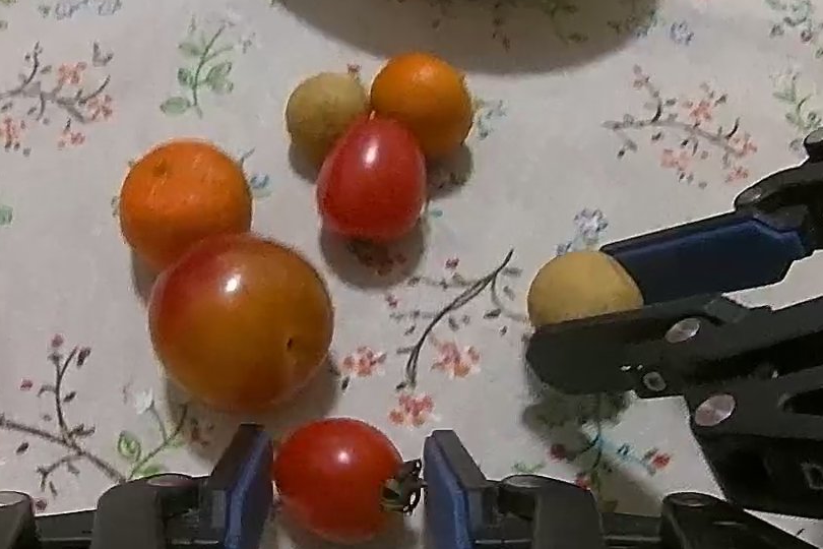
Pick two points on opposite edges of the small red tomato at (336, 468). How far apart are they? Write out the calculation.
Actual size ≈ 2.5 cm
Endpoints: (322, 539), (347, 418)
Size in pixels = √((347 - 322)² + (539 - 418)²) = 124 px
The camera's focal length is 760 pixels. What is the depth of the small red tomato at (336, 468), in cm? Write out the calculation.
Distance from the camera = focal length × actual size / size in pixels = 760 × 2.5 / 124 = 15.3 cm
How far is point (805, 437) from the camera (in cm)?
9.2
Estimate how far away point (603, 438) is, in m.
0.18
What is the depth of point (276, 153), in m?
0.23
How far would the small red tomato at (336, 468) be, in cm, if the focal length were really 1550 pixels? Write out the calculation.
Distance from the camera = focal length × actual size / size in pixels = 1550 × 2.5 / 124 = 31.2 cm
